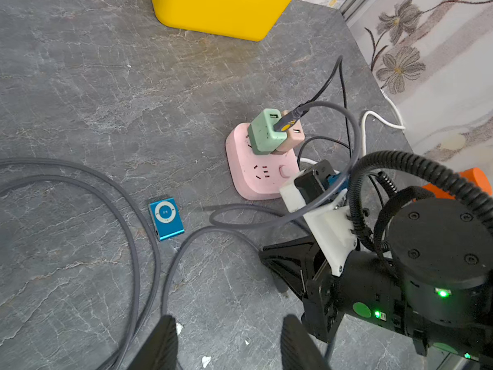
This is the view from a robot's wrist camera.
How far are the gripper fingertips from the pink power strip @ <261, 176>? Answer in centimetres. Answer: around 27 centimetres
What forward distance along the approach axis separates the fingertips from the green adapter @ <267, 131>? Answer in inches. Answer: around 10 inches
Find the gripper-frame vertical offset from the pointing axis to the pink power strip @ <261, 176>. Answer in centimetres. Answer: 8 centimetres down
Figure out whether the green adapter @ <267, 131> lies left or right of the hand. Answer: right
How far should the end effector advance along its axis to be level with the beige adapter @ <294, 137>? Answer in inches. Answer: around 11 inches
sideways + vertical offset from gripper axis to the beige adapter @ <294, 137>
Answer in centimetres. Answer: 9 centimetres right, 3 centimetres down
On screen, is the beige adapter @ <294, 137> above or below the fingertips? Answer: above
